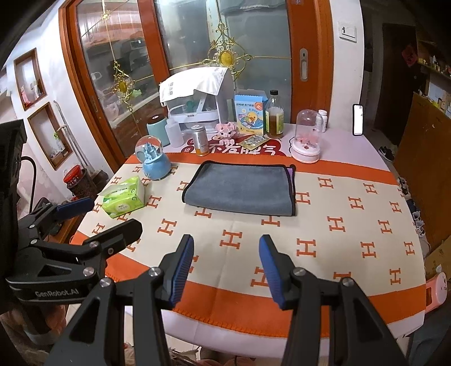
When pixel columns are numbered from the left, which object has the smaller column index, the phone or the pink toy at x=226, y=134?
the pink toy
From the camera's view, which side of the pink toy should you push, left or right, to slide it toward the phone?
left
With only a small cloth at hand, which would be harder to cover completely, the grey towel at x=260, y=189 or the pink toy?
the grey towel
